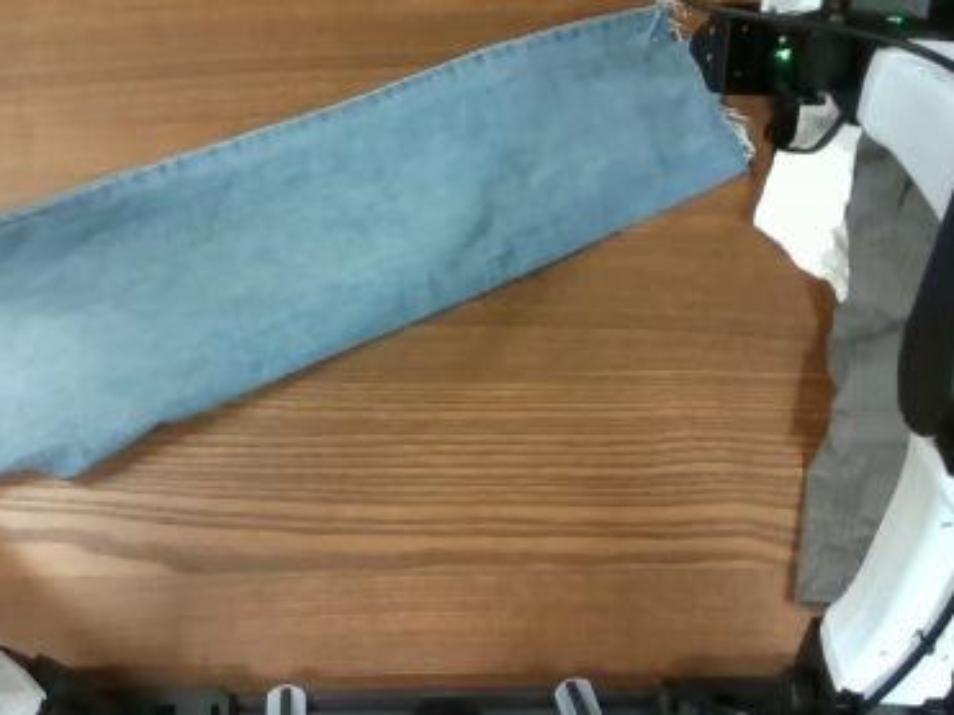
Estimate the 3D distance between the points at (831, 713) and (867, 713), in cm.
2.0
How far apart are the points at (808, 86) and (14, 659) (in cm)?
64.4
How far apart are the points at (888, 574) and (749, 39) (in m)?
0.408
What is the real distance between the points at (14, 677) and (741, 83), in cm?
63.5
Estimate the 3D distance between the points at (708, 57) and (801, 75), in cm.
11.3
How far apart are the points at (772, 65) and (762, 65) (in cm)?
1.3
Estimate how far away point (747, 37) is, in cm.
85.9
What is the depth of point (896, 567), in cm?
62.1
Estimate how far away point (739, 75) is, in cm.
86.5
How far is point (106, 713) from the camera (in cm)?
73.5
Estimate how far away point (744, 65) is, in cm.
86.4
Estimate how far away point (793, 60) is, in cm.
82.2
